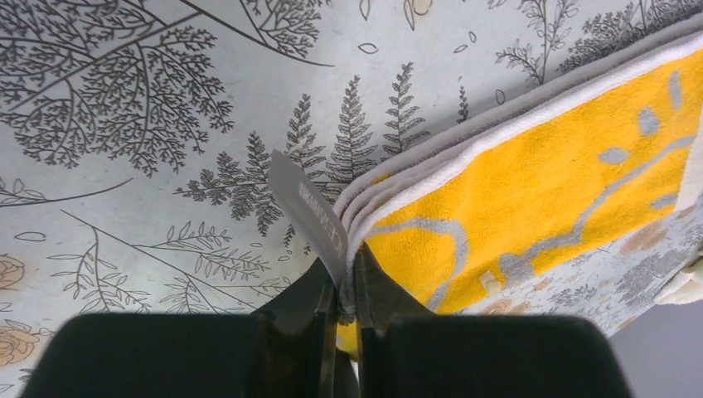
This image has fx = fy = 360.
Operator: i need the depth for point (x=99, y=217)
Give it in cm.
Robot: 11.4
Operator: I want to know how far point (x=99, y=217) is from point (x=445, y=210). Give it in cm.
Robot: 13.5
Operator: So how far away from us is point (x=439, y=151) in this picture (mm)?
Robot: 149
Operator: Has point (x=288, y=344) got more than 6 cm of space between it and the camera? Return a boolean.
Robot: False
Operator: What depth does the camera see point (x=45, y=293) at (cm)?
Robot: 12.4
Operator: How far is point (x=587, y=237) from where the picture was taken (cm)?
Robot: 23.0
